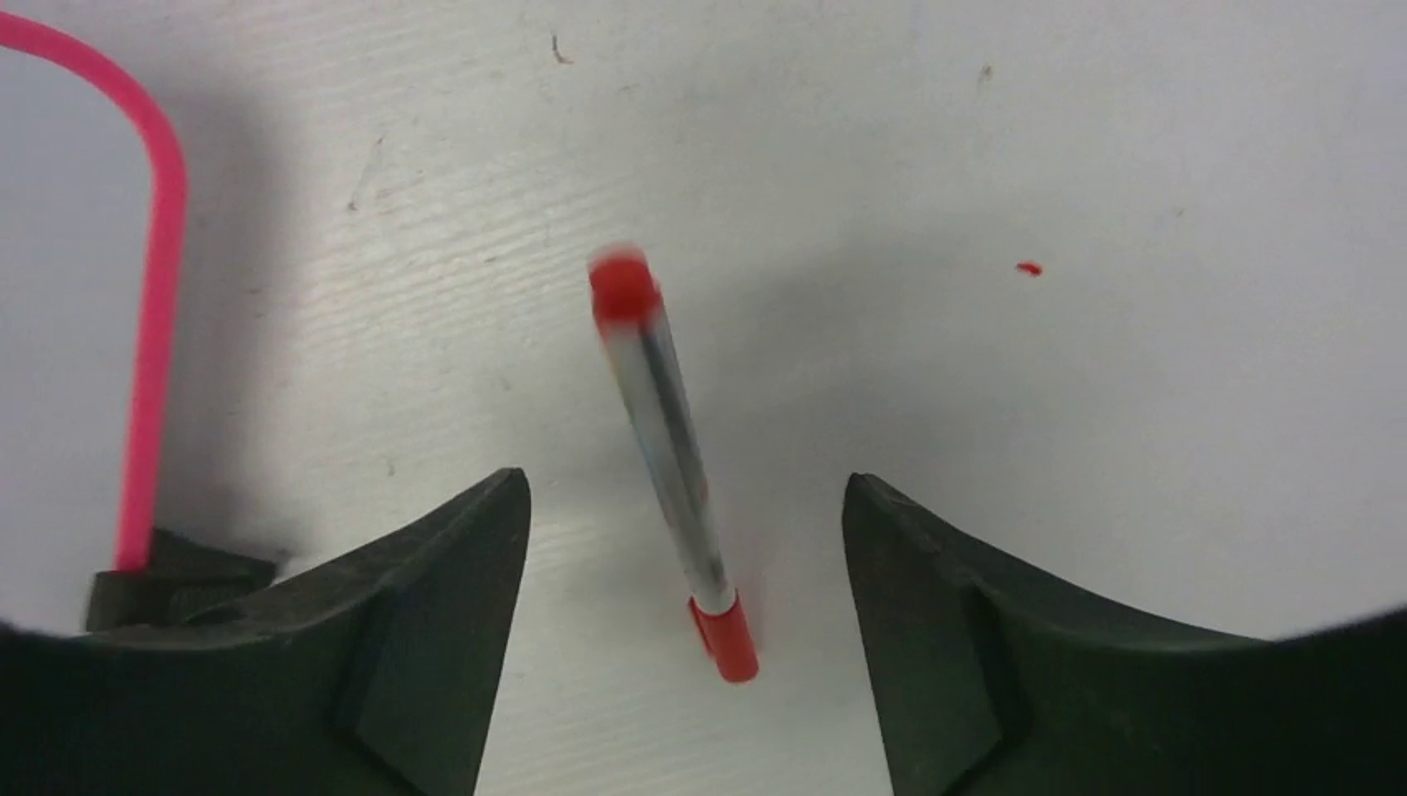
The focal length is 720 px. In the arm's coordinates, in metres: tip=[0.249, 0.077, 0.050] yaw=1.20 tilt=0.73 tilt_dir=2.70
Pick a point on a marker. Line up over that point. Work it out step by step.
Marker: pixel (628, 302)
Where the gripper would land: (676, 442)
Offset right in the picture ≈ -0.012 m
Offset up in the picture ≈ 0.037 m
Picture right, in the arm's axes = (cos(yaw), sin(yaw)) = (cos(1.20), sin(1.20)) = (0.362, 0.932)
Picture up, in the arm's axes = (-sin(yaw), cos(yaw)) = (-0.932, 0.362)
Move = offset right × picture right + offset up × picture up = -0.012 × (0.362, 0.932) + 0.037 × (-0.932, 0.362) = (-0.039, 0.002) m
New position = tip + move = (0.249, 0.077) + (-0.039, 0.002) = (0.210, 0.079) m
Distance to move = √((-0.039)² + 0.002²) = 0.039 m
Lined up before the move (within 0.02 m)? 0.039 ≥ 0.02, so no
